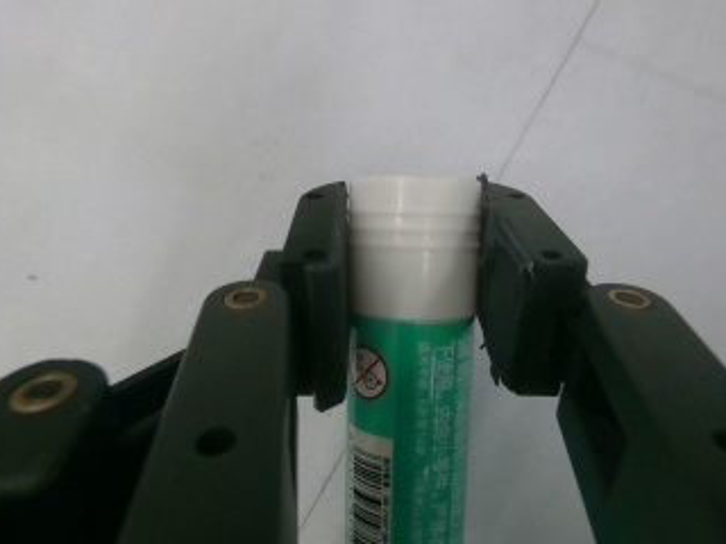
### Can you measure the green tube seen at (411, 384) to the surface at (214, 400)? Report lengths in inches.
Approx. 1.6 in

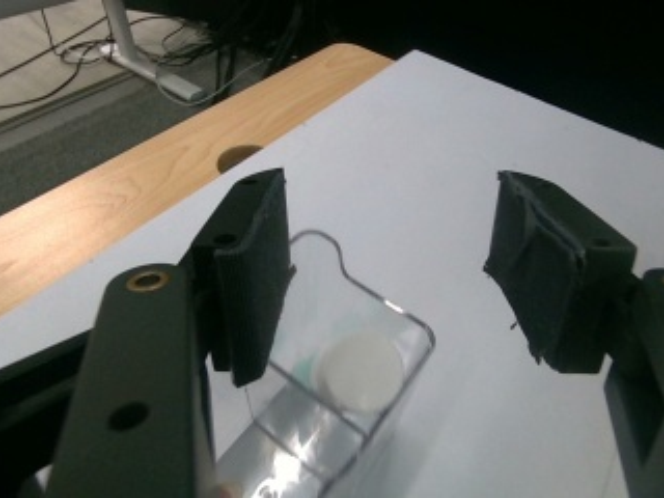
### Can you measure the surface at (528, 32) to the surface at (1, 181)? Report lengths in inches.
Approx. 52.4 in

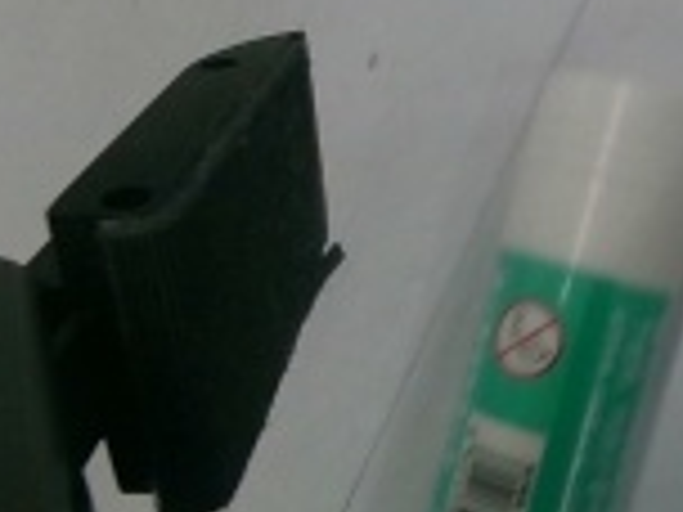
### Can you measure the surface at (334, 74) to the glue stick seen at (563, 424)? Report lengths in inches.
Approx. 2.6 in

